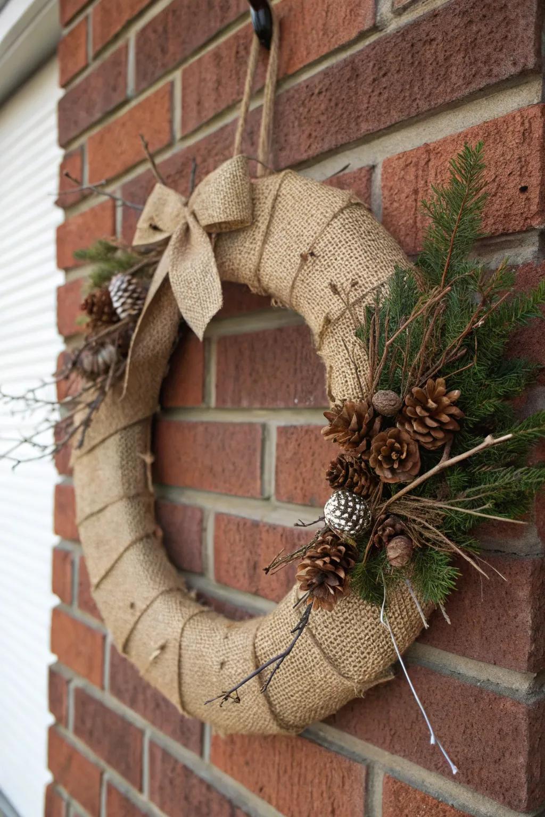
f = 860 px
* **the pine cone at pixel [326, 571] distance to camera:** 58.7 cm
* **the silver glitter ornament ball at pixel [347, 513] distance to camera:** 58.2 cm
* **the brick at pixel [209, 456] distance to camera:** 88.3 cm
